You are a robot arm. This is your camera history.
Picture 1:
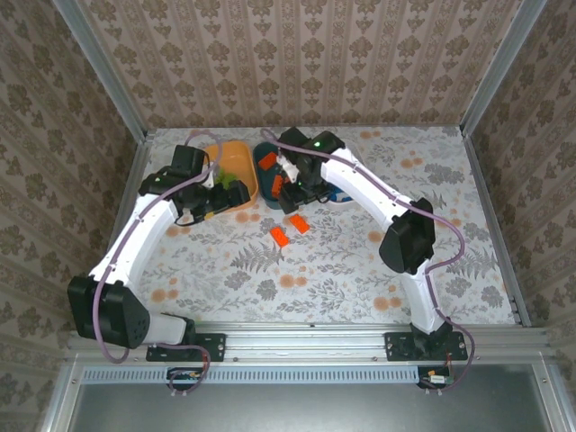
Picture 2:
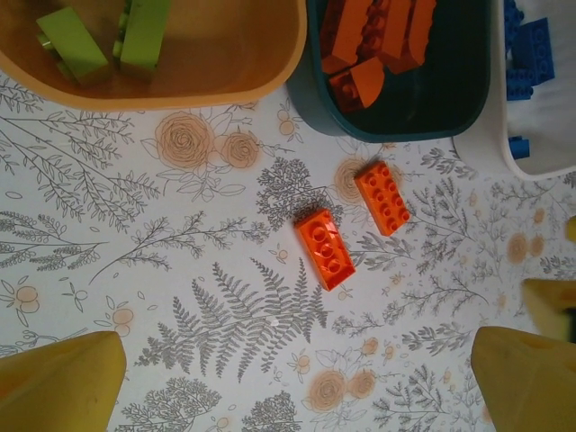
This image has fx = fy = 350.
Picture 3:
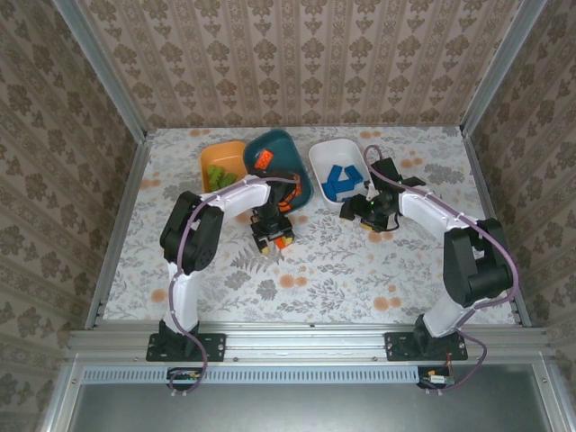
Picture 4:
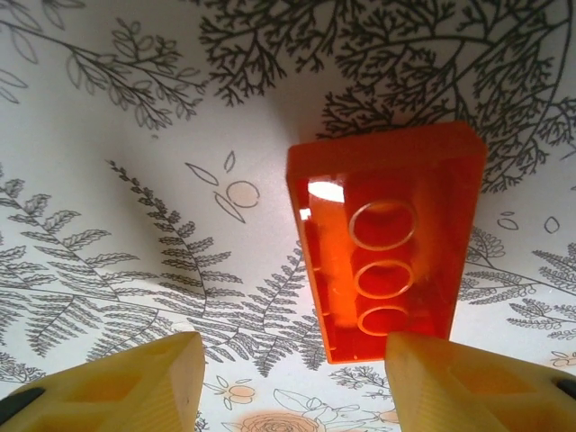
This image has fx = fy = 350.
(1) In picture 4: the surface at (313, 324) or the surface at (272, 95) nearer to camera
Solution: the surface at (272, 95)
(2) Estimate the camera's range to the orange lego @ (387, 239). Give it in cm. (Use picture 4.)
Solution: 6 centimetres
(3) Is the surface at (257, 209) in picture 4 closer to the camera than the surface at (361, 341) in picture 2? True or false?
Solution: true
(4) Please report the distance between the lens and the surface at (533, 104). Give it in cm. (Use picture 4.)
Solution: 6 centimetres
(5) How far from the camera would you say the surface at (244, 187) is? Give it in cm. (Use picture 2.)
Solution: 27 centimetres
